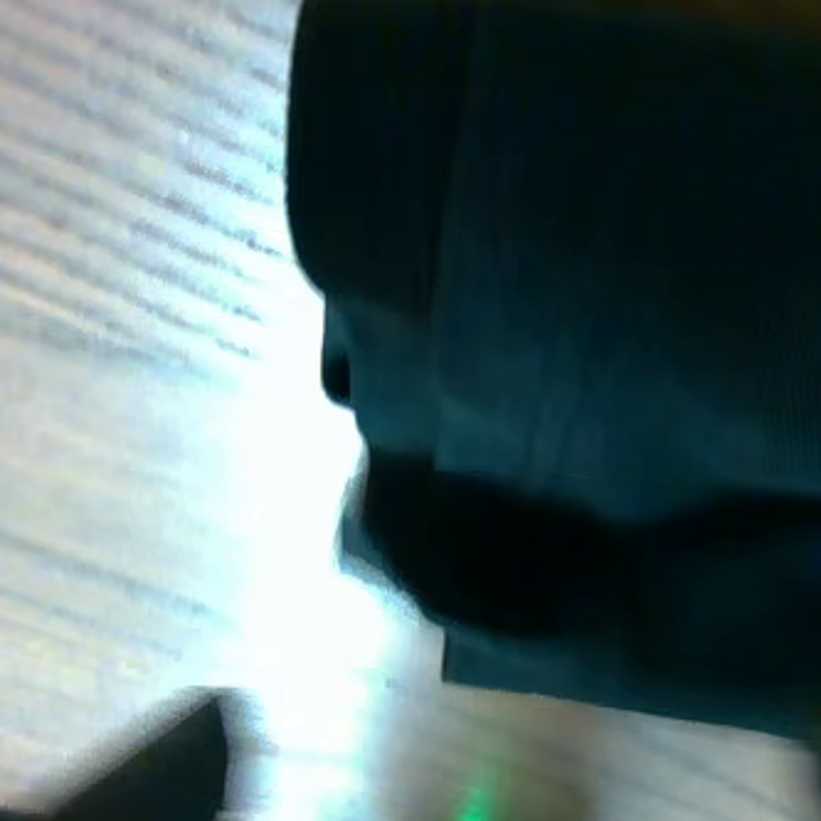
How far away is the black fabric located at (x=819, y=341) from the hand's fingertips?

68 mm

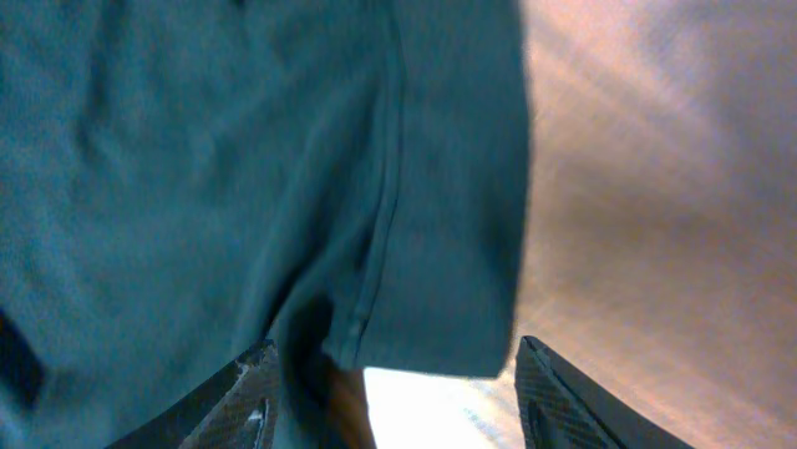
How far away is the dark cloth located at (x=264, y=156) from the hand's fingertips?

155 mm

